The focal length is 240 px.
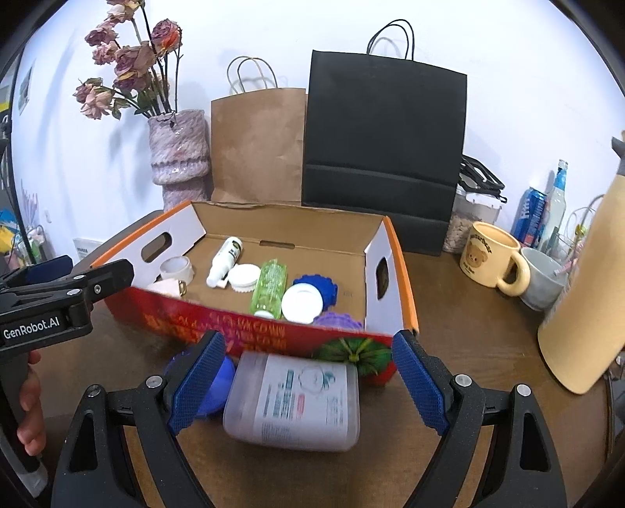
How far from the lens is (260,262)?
339 mm

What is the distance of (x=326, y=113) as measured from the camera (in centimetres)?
30.9

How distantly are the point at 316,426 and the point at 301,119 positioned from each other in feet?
1.41

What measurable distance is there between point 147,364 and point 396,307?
0.24 m

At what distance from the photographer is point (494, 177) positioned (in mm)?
340

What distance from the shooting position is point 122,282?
0.12 metres

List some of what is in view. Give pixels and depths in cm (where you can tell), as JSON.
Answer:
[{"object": "green bottle", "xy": [270, 285], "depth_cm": 24.3}, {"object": "yellow bear mug", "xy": [492, 258], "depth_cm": 28.3}, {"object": "blue lid", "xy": [219, 387], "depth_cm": 16.0}, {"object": "tan bottle", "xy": [586, 313]}, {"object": "translucent jar", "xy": [297, 403], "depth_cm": 12.9}]

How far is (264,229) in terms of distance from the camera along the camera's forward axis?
0.38 m

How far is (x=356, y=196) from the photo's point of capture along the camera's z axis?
0.36 m

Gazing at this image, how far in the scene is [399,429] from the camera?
14.5cm

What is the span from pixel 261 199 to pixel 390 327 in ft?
1.11

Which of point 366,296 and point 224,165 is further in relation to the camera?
point 224,165

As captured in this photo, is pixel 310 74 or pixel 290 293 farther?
pixel 310 74

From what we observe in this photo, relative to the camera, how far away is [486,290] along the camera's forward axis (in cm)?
29.8

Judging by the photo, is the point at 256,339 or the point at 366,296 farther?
the point at 366,296

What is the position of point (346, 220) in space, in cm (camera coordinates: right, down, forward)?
(5.4, -6.5, 34.0)

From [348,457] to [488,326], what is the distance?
0.23 meters

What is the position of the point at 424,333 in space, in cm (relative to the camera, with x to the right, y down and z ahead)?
(12.6, 7.4, 23.3)
